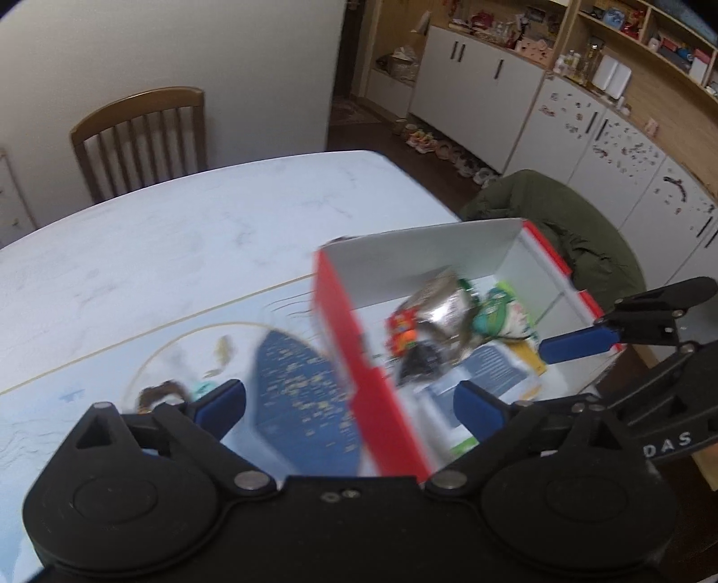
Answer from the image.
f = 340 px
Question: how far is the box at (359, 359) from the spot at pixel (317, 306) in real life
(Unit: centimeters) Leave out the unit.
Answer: 9.3

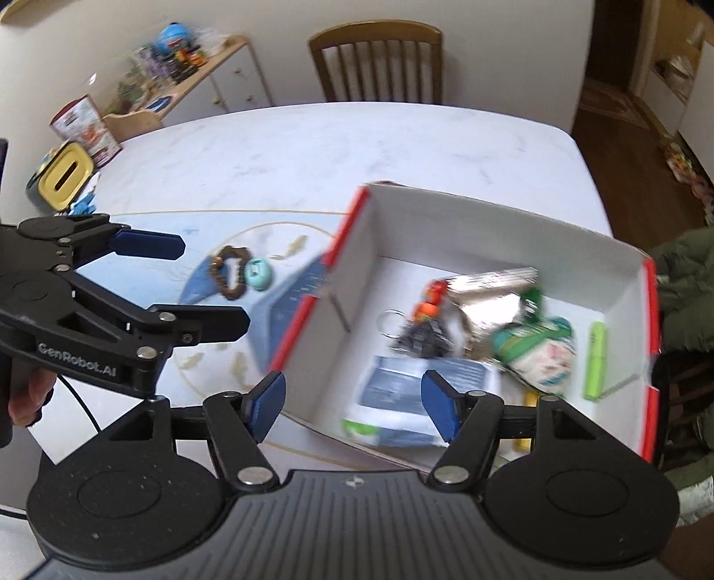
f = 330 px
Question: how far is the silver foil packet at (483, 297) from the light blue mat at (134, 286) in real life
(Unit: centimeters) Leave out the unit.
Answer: 47.6

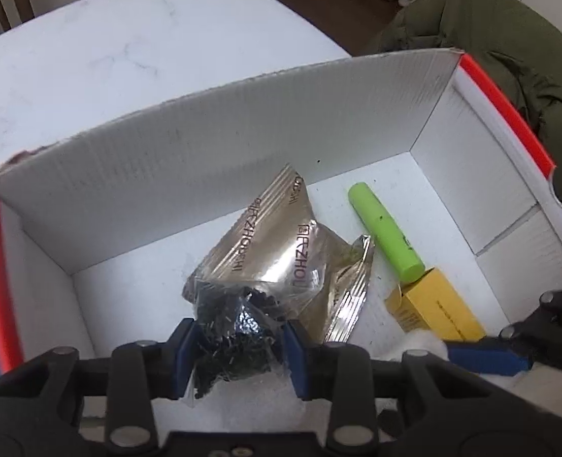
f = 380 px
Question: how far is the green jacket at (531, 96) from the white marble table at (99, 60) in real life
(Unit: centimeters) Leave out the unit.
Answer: 59.3

